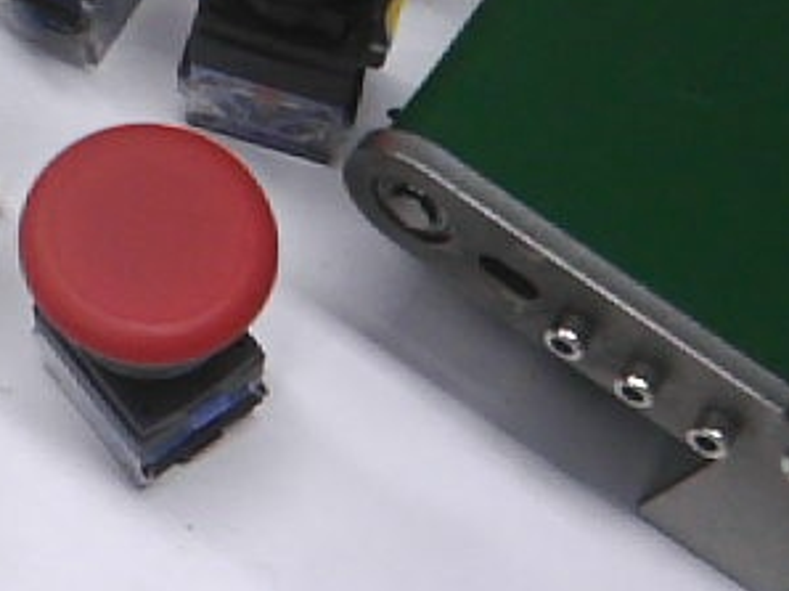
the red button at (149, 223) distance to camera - 194 millimeters
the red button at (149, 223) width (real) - 38 millimeters
